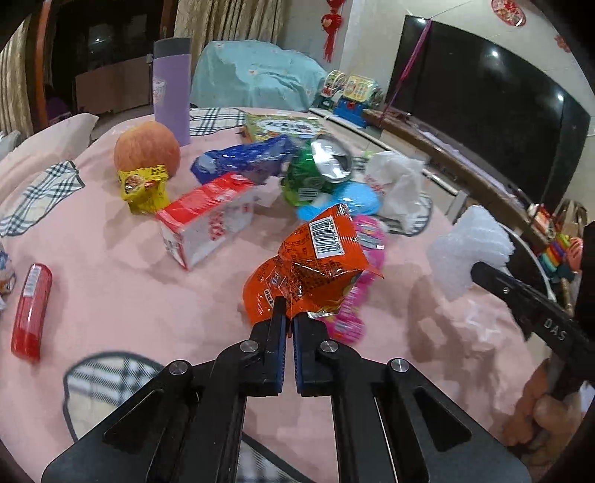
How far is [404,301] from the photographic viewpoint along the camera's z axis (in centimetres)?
18.4

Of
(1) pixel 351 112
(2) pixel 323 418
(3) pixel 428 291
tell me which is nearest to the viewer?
(2) pixel 323 418

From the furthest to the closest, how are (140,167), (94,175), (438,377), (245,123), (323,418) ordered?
(245,123) > (94,175) > (140,167) > (438,377) > (323,418)

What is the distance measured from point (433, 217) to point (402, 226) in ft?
0.28

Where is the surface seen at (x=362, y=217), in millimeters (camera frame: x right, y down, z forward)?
(66, -23, 192)

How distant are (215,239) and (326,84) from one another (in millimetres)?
1673

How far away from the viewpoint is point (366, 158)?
33.9 cm

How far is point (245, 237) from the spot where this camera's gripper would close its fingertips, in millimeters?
100

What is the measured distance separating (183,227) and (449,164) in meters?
1.19

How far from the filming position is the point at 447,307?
0.18 m

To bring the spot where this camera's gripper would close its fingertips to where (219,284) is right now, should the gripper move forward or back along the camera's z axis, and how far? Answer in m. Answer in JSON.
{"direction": "forward", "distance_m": 0.042}

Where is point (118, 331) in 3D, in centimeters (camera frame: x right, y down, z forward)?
(-12.2, 6.4, 12.6)

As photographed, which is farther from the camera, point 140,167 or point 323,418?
point 140,167

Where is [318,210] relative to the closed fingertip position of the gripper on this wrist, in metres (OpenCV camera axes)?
(0.028, -0.063, 0.061)

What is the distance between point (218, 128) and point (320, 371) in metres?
0.47

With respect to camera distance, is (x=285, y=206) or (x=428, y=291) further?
(x=285, y=206)

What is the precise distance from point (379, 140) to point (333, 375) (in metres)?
1.35

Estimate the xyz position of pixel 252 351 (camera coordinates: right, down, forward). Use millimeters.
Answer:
(-12, 38, 74)

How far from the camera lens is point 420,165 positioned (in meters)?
0.26

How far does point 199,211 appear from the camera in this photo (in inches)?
6.43

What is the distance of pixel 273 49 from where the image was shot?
4.684 feet

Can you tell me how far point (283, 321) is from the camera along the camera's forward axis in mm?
94

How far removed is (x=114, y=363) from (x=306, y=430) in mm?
134

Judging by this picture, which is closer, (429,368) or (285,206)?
(429,368)

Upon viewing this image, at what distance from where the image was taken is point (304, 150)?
7.82 inches

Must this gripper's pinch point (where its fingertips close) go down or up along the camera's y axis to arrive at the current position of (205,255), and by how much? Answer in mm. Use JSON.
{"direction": "up", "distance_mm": 25}

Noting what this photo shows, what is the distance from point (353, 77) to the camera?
3.966ft
